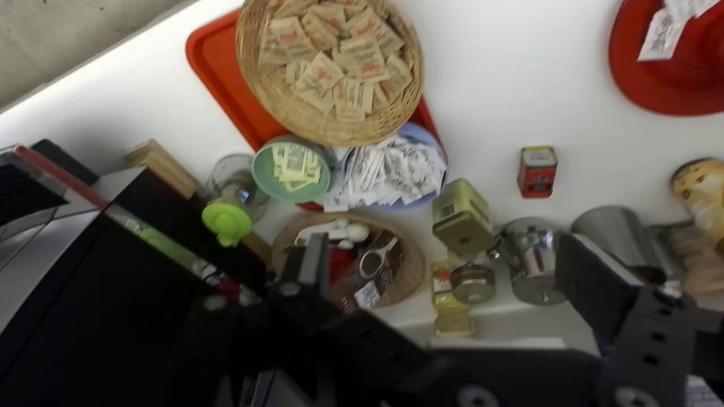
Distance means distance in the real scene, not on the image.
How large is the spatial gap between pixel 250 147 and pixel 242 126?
0.04 metres

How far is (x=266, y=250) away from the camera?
83.6 centimetres

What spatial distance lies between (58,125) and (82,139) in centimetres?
4.0

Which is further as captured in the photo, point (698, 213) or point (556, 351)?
point (698, 213)

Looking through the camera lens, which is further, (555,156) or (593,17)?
(555,156)

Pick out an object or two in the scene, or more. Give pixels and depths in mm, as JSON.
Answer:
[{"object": "yellow tin", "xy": [464, 221], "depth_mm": 628}, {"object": "wicker basket", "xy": [333, 121], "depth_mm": 585}]

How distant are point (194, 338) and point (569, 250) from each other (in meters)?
0.13

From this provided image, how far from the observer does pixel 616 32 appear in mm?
494

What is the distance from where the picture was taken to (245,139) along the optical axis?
2.179 feet

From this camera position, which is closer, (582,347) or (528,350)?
(528,350)

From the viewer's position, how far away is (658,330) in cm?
9.5

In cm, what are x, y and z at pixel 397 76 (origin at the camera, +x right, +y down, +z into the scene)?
(4.2, -15.9, 51.3)

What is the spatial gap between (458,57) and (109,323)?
57.5 centimetres

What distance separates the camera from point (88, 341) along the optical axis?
0.51 meters

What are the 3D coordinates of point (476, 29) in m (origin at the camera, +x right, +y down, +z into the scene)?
(0.141, -0.220, 0.518)

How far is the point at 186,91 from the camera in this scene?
626mm

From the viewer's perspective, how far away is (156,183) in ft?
2.25

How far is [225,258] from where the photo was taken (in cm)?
74.5
